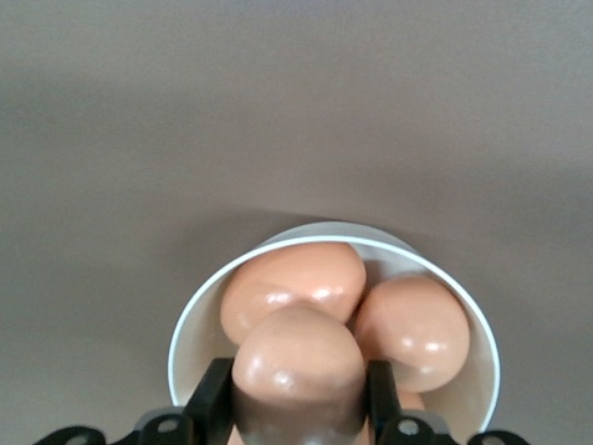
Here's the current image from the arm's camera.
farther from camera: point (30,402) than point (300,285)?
Yep

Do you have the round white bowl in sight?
Yep

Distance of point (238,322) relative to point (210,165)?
6.4 centimeters

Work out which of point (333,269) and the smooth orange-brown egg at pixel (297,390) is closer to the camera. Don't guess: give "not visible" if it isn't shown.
The smooth orange-brown egg at pixel (297,390)

